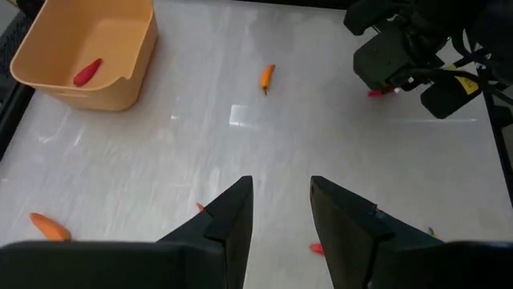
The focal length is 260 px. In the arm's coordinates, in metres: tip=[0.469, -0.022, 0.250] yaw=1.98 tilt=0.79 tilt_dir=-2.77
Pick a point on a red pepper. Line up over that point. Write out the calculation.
Red pepper: at (82, 77)
Spot straight below the gripper: (260, 245)
Error right in the picture ≈ -0.279 m
Error up in the picture ≈ 0.244 m
Picture right, in the arm's axes = (cos(yaw), sin(yaw)) = (cos(1.98), sin(1.98)) = (-0.398, 0.917)
Picture up, in the arm's axes = (-sin(yaw), cos(yaw)) = (-0.917, -0.398)
Move = error right × picture right + error up × picture up = -0.279 × (-0.398, 0.917) + 0.244 × (-0.917, -0.398) = (-0.113, -0.353) m
Target = tip + move = (0.469, -0.022) + (-0.113, -0.353) = (0.356, -0.375) m
Distance to move = √((-0.113)² + (-0.353)²) = 0.371 m
Lined up already (within 0.02 m)? 0.371 ≥ 0.02, so no
